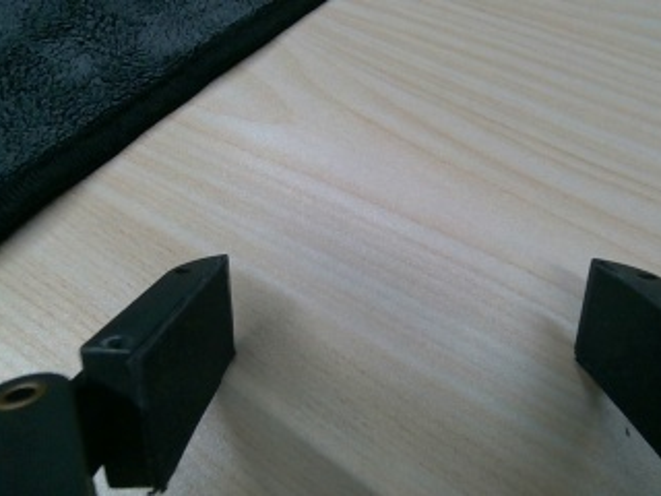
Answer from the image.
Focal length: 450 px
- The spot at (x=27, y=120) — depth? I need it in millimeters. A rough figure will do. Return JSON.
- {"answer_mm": 137}
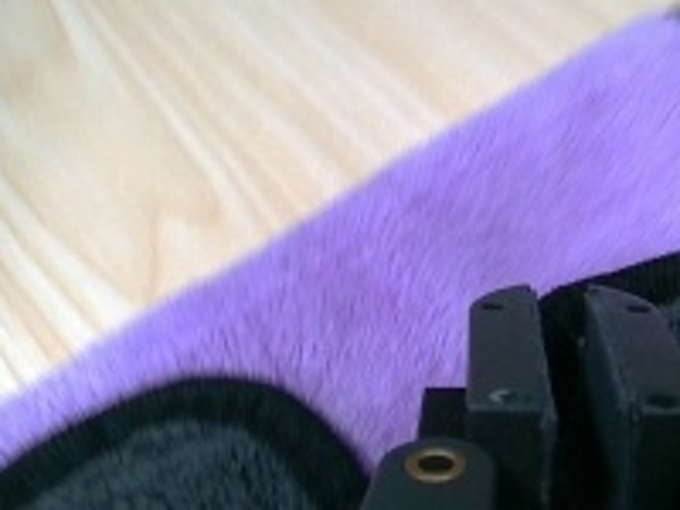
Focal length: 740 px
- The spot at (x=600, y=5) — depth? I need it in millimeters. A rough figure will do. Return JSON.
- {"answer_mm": 202}
